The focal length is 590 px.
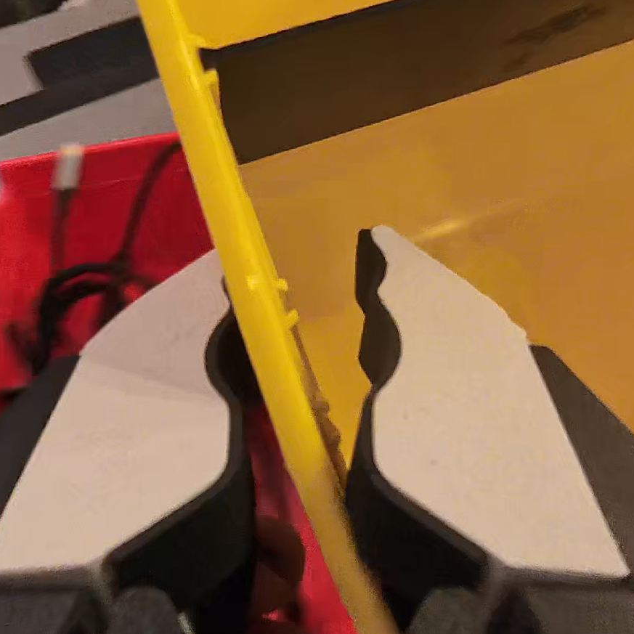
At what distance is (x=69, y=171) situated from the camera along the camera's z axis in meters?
0.34

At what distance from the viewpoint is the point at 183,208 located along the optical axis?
38.6 cm

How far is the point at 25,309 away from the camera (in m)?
0.35

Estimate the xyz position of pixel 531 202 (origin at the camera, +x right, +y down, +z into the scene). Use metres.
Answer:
(0.069, -0.038, 0.192)

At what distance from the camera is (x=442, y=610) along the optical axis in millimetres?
60

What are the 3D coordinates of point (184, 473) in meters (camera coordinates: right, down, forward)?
(-0.017, 0.019, 0.073)

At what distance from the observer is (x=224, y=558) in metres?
0.07

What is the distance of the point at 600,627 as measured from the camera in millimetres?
60

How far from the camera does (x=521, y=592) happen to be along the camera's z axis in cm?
6.3

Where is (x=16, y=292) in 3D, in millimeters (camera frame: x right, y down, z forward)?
(-179, -16, 339)

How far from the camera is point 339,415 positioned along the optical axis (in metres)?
0.18

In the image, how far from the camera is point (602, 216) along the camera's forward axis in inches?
7.71
